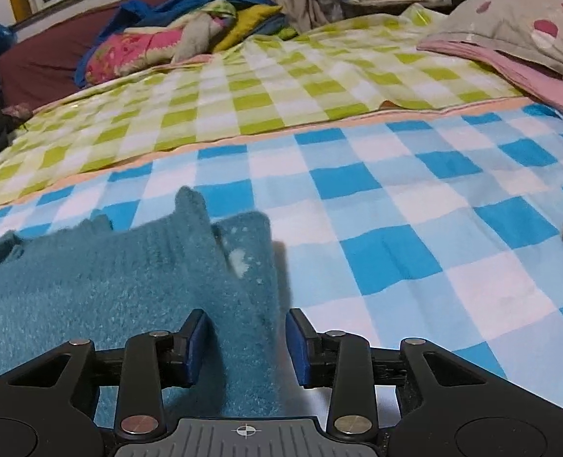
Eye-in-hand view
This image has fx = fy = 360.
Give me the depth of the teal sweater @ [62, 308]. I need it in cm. Approx. 17.4 centimeters.
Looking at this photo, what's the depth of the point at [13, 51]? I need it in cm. Approx. 150.1 centimeters.
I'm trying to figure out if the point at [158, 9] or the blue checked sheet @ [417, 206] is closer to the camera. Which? The blue checked sheet @ [417, 206].
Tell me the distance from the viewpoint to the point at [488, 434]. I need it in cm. Approx. 5.0 centimeters.
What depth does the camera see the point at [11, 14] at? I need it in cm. Approx. 145.1 centimeters.
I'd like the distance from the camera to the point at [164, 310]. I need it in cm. Approx. 16.6 centimeters.
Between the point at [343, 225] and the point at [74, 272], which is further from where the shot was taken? The point at [343, 225].
